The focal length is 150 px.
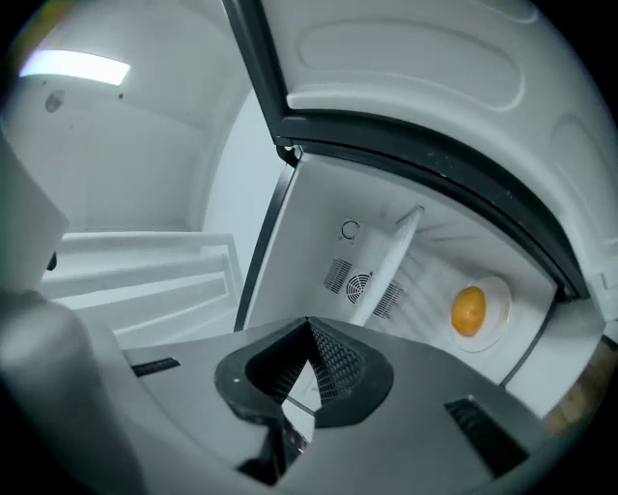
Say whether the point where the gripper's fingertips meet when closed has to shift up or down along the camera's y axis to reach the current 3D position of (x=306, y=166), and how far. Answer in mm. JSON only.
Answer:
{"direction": "up", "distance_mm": 160}

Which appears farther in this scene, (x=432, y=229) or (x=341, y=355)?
(x=432, y=229)

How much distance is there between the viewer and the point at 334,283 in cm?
39.5

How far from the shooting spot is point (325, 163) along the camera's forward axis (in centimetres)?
16.6

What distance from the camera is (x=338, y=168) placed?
0.164m

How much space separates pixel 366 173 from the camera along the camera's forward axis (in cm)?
14.8

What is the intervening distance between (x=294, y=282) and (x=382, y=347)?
0.264 m

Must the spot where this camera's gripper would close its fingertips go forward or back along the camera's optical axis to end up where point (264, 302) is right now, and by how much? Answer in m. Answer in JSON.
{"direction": "forward", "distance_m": 0.141}

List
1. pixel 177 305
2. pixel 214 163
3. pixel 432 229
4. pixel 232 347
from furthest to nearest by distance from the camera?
pixel 214 163 > pixel 177 305 > pixel 432 229 > pixel 232 347

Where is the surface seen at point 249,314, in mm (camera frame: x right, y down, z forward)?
(-102, 118, 229)

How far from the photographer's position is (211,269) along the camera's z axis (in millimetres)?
1027

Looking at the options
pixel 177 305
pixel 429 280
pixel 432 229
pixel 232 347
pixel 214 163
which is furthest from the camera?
pixel 214 163

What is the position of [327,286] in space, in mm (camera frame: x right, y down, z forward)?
(55, 114, 403)

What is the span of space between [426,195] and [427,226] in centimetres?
10.9

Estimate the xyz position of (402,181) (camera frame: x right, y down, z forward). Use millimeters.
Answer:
(103, -72, 136)

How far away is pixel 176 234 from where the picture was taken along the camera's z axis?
2.270 feet

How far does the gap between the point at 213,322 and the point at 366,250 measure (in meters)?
1.186

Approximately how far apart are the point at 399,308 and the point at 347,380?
36.4 centimetres

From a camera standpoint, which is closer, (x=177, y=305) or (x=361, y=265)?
(x=361, y=265)

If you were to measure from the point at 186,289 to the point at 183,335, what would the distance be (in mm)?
362

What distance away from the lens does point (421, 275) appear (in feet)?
1.037

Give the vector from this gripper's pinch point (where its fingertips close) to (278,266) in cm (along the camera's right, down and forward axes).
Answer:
(-4.3, -2.0, 13.2)

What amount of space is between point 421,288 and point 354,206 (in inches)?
10.89

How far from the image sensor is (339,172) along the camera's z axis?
172 millimetres

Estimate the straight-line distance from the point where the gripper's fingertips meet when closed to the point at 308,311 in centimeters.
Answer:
35.7

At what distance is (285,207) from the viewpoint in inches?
7.47

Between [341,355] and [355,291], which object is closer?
[341,355]
